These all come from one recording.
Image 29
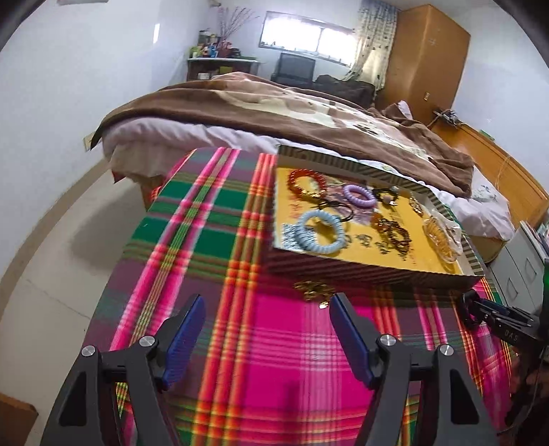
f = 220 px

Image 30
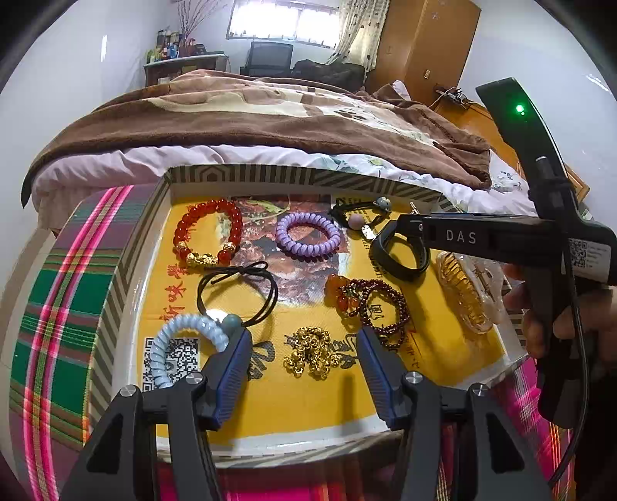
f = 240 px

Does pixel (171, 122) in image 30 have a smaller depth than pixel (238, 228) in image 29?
Nope.
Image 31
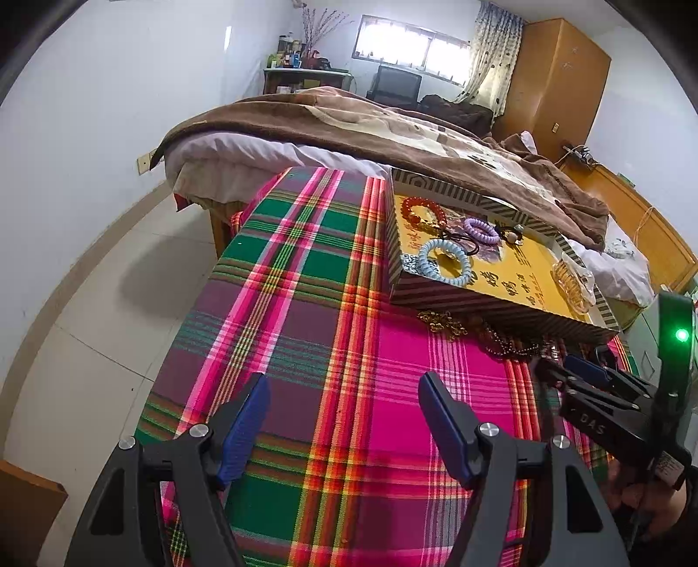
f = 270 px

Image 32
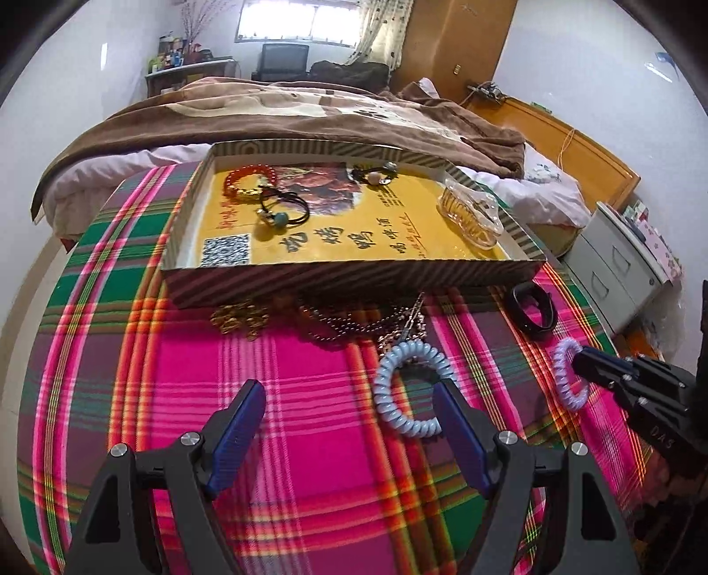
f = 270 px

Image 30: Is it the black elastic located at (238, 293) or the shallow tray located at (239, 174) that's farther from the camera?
shallow tray
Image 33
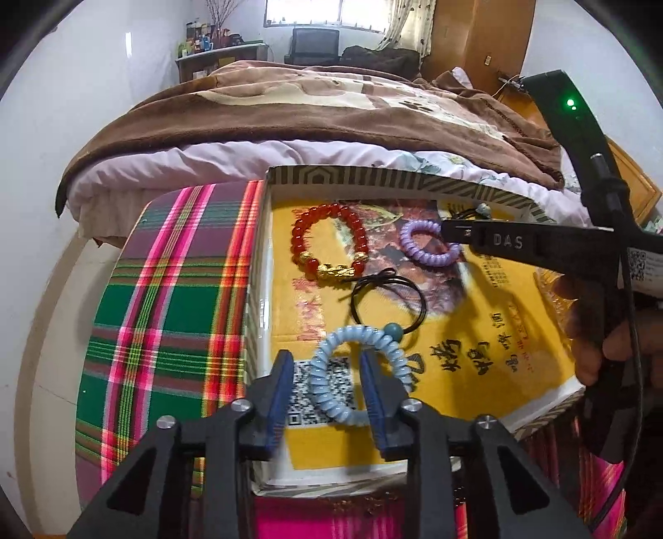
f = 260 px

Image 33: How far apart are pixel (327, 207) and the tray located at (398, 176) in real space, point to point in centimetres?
7.8
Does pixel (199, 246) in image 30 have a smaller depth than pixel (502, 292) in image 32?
Yep.
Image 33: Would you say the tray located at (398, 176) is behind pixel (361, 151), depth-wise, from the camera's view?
Nope.
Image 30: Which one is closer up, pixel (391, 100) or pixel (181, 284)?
pixel (181, 284)
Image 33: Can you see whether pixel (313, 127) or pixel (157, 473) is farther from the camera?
pixel (313, 127)
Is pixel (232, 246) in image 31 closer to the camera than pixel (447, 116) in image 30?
Yep.
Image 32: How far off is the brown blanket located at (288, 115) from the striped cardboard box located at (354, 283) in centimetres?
74.0
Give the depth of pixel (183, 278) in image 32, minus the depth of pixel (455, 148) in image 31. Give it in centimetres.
-84.7
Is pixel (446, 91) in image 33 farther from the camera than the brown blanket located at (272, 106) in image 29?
Yep.
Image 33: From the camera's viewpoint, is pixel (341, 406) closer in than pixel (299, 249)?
Yep.
